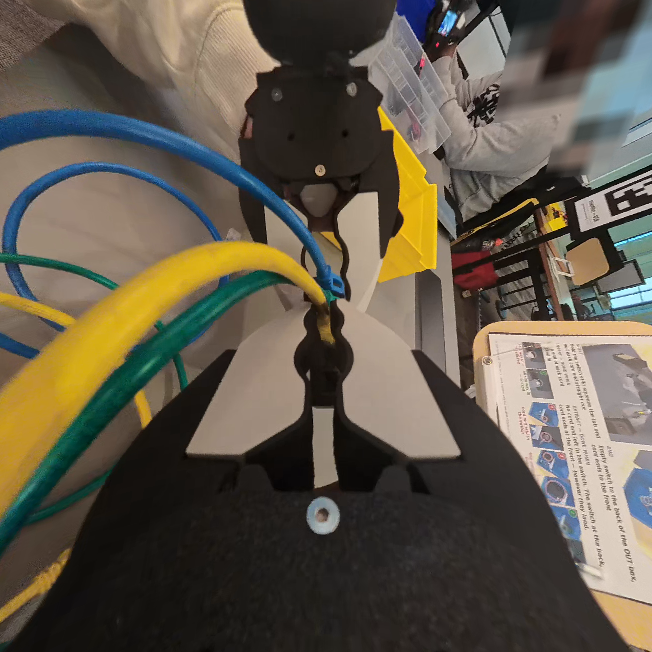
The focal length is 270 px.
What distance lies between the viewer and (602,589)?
0.271 m

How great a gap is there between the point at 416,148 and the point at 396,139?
0.447m

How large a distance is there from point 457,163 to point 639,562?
1094 millimetres

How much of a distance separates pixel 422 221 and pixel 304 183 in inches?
15.35

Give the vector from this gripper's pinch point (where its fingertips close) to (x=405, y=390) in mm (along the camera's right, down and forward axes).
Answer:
(24, 28, -63)

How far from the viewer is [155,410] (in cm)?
22.8

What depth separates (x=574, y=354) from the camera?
373mm

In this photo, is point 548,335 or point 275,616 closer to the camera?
point 275,616

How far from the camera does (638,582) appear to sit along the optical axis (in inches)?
10.48

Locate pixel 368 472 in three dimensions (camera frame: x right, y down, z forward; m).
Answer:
(0.011, 0.039, 0.073)

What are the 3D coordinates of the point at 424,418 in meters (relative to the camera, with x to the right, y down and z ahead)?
(0.026, 0.024, 0.072)

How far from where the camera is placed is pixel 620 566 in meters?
0.274

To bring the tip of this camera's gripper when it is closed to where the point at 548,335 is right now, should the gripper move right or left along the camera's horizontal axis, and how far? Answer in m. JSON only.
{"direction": "right", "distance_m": 0.323}

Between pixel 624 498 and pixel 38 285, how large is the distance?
580 mm

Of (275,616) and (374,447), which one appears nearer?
(275,616)

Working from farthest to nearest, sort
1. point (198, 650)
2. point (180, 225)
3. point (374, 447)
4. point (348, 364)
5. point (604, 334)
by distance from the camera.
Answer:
point (604, 334) > point (180, 225) > point (348, 364) > point (374, 447) > point (198, 650)

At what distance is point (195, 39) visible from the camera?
0.653 feet

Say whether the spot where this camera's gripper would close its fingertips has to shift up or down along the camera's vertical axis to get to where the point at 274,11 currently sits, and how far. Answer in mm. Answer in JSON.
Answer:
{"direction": "up", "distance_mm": 76}

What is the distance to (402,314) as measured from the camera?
52.5 centimetres

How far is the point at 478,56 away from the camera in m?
3.521

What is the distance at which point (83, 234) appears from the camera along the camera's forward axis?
0.224 m

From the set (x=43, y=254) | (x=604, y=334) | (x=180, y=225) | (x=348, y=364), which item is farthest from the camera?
(x=604, y=334)

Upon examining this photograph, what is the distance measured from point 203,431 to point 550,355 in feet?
1.527

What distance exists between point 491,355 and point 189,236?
42.6 centimetres

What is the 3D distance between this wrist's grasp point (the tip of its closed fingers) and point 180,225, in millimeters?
221

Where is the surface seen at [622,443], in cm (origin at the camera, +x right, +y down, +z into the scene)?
(34.2, 13.5, 31.5)
